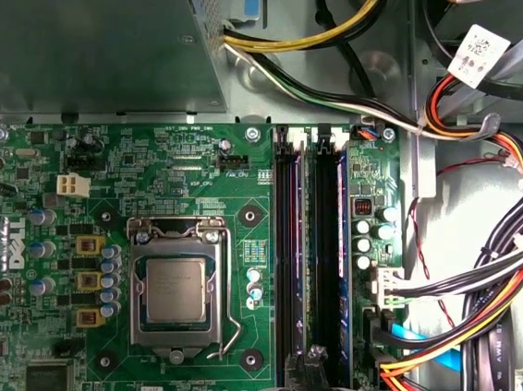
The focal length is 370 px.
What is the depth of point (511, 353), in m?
0.14
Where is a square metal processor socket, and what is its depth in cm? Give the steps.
Pixel: (176, 280)
Opposite edges: (176, 258), (176, 322)
Size in pixels = 322 - 258 = 64 px
Physical size: about 3.2 cm
Distance from the camera = focal length * physical size / size in pixels = 370 * 3.2 / 64 = 18.5 cm
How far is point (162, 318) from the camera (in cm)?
18.4
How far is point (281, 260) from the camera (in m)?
0.19
